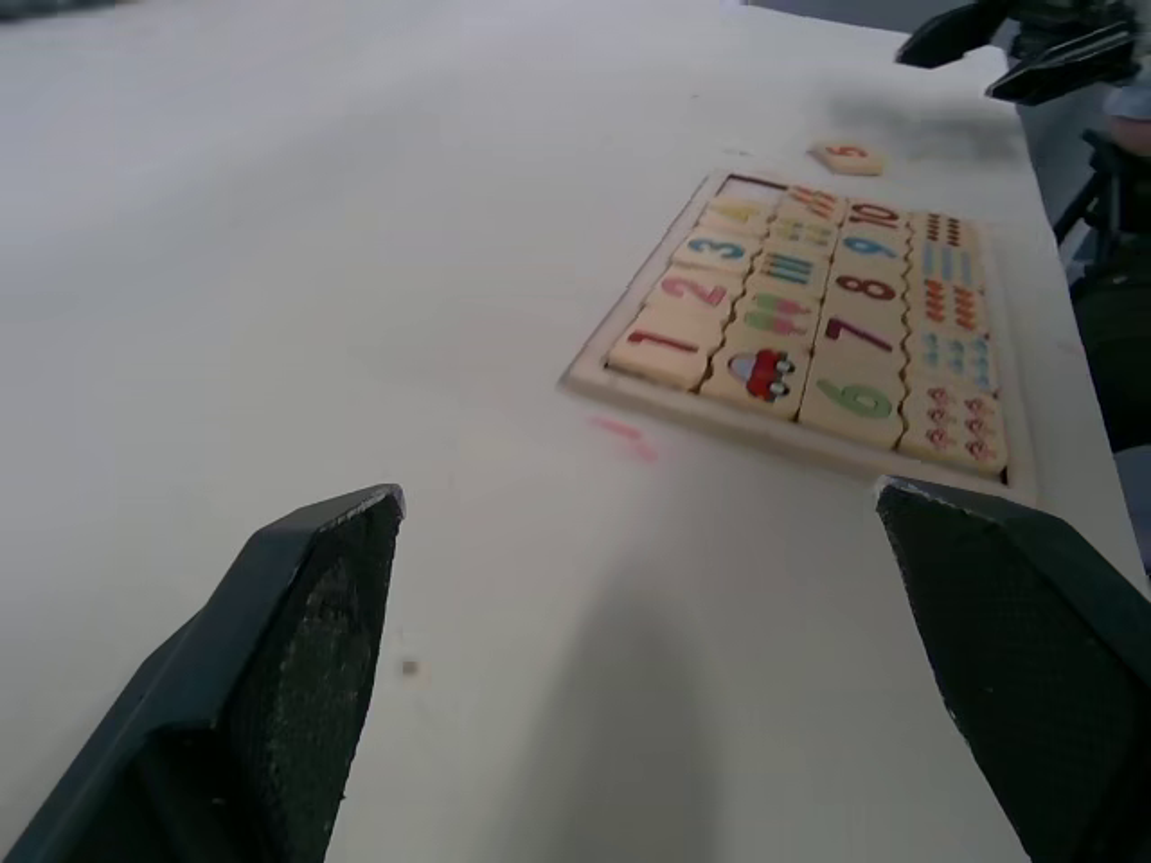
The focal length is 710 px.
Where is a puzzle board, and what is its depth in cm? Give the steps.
Location: (804, 322)
Endpoints: (632, 283), (1015, 368)
Size in pixels = √((1015 − 632)² + (368 − 283)²) = 392 px
Actual size ≈ 13.1 cm
Depth = focal length × actual size / size in pixels = 710 × 13.1 / 392 = 23.7 cm
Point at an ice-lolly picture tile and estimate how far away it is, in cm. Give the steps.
Location: (709, 250)
Endpoints: (680, 245), (752, 257)
Size in pixels = √((752 − 680)² + (257 − 245)²) = 73 px
Actual size ≈ 2.8 cm
Depth = focal length × actual size / size in pixels = 710 × 2.8 / 73 = 27.2 cm
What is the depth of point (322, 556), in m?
0.07
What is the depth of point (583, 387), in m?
0.21
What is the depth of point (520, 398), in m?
0.20
